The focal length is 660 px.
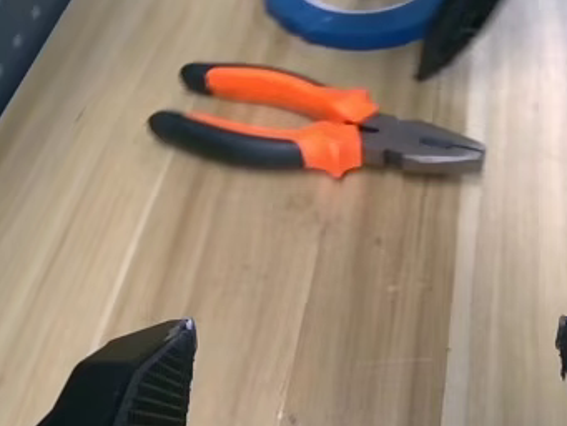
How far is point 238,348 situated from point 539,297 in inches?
4.40

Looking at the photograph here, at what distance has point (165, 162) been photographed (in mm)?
293

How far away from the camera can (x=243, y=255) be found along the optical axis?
0.847 ft

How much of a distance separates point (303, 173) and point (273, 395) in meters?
0.098

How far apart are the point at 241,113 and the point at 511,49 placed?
130 millimetres

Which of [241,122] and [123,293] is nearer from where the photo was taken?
[123,293]

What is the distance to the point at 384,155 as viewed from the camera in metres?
0.266

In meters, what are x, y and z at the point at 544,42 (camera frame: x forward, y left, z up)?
(0.310, -0.124, 0.081)

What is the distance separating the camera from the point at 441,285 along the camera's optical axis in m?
0.239

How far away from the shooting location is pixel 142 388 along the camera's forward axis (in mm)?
76

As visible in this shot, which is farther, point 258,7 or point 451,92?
point 258,7

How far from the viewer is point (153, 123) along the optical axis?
29.5cm

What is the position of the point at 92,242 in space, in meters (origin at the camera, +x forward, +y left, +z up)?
(0.272, 0.078, -0.012)

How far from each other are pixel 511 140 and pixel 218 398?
16.2cm

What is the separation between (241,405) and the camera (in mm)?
221

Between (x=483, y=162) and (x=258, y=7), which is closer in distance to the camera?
(x=483, y=162)

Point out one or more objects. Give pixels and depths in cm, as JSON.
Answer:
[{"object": "orange-and-black-handled pliers", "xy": [308, 137], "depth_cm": 27.2}]

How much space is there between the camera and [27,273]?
0.267 meters
